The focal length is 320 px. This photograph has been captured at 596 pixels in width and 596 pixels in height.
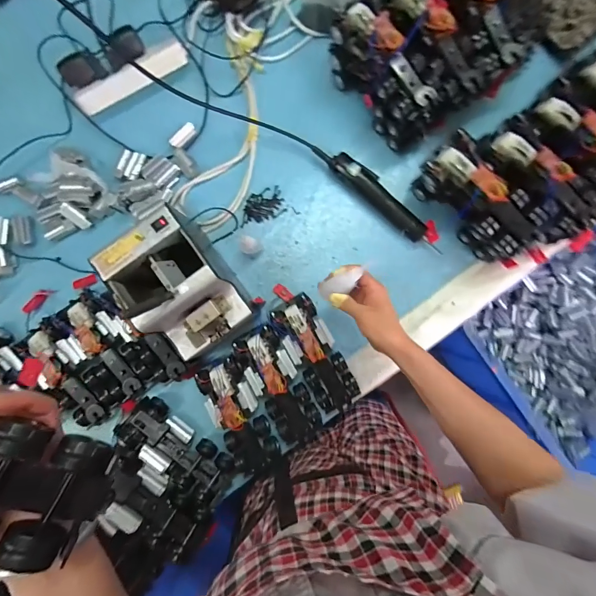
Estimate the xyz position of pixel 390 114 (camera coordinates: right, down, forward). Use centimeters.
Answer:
(14.4, -28.6, 48.5)

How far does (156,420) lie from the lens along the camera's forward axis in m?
0.522

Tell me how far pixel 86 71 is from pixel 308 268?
0.487m

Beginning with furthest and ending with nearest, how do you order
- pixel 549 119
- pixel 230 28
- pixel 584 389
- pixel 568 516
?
pixel 584 389
pixel 230 28
pixel 549 119
pixel 568 516

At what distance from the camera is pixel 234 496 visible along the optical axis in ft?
1.852

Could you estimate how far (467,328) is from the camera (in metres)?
0.554

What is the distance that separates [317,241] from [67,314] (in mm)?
434

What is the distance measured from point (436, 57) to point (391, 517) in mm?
584

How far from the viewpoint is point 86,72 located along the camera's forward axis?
52.9 cm

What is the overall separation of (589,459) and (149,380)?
1025 mm

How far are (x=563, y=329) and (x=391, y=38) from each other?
30.14 inches

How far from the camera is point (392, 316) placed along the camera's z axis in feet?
1.310

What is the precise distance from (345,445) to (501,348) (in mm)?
574

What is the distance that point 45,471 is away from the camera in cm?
21.5

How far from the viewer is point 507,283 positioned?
0.522m

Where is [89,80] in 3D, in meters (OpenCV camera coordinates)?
(-0.347, -0.364, 0.536)

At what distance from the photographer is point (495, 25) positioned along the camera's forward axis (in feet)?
1.464

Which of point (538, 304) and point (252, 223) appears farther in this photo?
point (538, 304)

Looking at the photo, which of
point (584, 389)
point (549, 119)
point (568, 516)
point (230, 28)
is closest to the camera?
point (568, 516)

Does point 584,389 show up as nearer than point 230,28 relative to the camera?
No

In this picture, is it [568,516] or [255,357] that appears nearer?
[568,516]

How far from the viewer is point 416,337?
0.536 metres

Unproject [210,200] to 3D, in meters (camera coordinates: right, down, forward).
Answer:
(-0.152, -0.170, 0.554)
